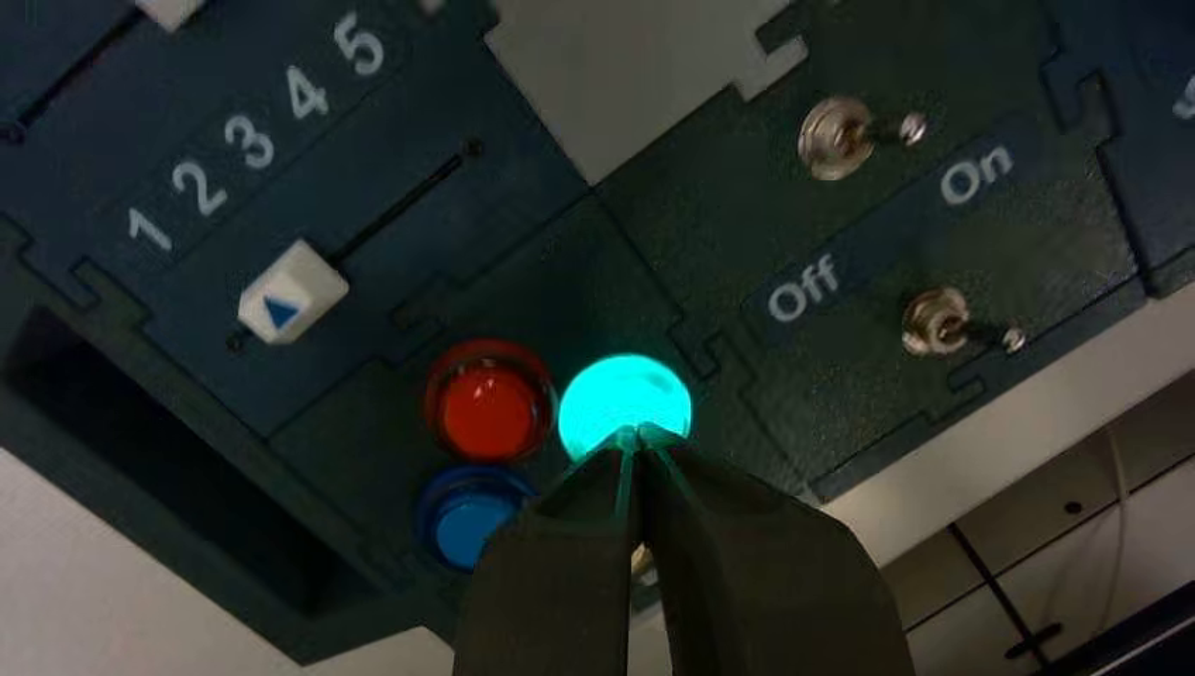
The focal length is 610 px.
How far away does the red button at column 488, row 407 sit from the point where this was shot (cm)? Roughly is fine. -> Approximately 14 centimeters.
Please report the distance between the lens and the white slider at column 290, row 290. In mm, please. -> Maybe 123 millimeters.
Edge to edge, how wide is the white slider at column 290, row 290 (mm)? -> Somewhere near 14 millimeters.
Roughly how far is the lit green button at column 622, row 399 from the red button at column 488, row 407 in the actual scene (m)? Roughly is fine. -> It comes to 0.03 meters.
